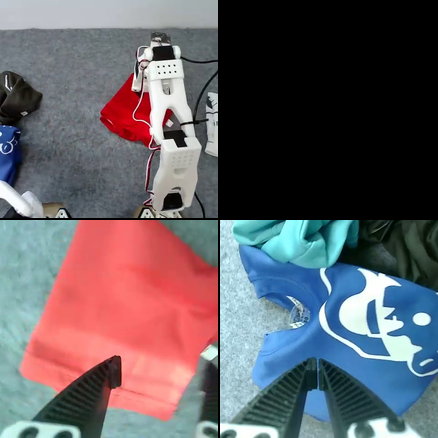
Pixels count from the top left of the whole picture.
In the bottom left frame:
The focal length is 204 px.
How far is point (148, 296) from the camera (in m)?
0.173
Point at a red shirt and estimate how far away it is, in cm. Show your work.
Pixel: (132, 306)
Edges: (54, 283), (205, 347)
Apparent span = sqrt((205 - 54)^2 + (347 - 283)^2) = 164 px
Physical span ≈ 15.2 cm
Distance from the camera = focal length * physical span / apparent span = 204 * 15.2 / 164 = 18.9 cm
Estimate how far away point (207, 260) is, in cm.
17.3
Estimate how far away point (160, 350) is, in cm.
19.4
